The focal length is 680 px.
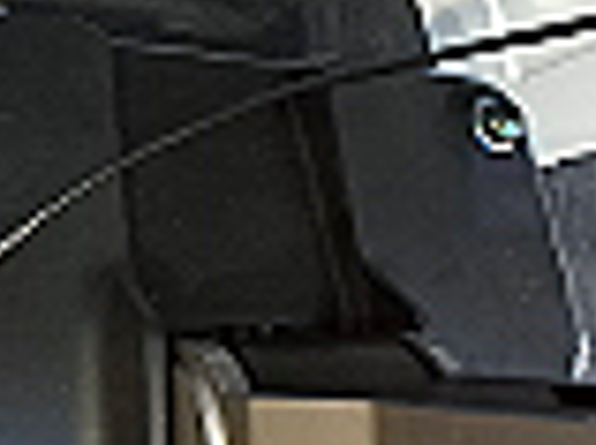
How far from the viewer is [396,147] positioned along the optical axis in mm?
609

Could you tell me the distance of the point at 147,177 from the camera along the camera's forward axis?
504 mm

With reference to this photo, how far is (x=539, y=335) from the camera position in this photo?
0.632m

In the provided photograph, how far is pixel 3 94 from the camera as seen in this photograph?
0.425 metres

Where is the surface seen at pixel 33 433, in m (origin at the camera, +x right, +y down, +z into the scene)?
(-0.153, 0.124, 0.373)

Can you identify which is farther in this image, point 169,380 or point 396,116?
point 396,116

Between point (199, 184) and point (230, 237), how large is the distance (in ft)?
0.158

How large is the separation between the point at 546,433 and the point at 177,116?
1.301 feet

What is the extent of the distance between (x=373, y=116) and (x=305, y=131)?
0.059m

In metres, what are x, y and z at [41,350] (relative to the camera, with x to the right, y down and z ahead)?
(-0.154, 0.078, 0.389)

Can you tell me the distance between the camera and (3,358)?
375 mm

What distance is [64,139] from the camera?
1.442 ft

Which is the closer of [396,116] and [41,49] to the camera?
[41,49]

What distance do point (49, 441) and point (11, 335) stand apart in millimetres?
66

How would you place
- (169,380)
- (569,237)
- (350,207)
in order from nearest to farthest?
(169,380), (350,207), (569,237)

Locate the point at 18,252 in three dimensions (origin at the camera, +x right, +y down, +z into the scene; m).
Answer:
(-0.173, 0.019, 0.399)

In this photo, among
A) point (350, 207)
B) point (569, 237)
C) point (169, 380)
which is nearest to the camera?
point (169, 380)

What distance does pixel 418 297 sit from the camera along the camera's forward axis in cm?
56.9

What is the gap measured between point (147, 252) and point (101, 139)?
8.7cm

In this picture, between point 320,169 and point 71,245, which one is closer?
point 71,245

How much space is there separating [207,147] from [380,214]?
0.152 metres

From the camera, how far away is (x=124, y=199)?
1.584 feet

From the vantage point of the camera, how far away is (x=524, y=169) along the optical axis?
686mm
